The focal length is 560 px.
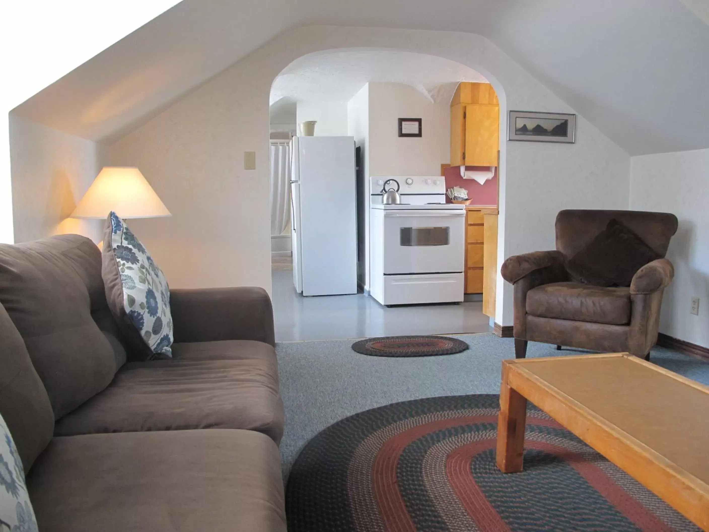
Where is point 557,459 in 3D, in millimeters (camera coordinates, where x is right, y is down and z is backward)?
(727, 693, -2025)

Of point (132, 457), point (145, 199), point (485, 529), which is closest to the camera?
point (132, 457)

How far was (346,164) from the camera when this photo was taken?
568cm

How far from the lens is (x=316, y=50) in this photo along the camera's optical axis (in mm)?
3533

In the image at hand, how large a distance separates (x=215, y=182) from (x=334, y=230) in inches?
94.6

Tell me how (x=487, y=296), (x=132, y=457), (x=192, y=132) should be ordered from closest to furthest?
(x=132, y=457) < (x=192, y=132) < (x=487, y=296)

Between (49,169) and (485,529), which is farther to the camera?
(49,169)

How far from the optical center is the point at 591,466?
1970mm

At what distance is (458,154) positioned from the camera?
567cm

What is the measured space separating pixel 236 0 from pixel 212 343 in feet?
4.71

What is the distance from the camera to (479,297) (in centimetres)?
556

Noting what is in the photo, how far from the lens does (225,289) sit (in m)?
2.38

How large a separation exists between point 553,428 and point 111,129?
2.60 metres

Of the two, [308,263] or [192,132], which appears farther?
[308,263]

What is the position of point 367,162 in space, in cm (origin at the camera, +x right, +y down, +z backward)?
(13, -106, -580)

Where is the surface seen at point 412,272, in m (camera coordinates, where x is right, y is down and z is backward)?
(0.53, 0.06, -5.16)

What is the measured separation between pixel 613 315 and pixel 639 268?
43 cm

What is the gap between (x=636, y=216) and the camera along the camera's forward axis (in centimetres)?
338

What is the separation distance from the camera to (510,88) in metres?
3.79

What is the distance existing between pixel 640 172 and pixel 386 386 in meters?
2.43

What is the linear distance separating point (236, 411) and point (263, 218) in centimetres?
222

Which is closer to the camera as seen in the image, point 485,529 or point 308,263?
point 485,529

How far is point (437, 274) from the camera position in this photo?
205 inches
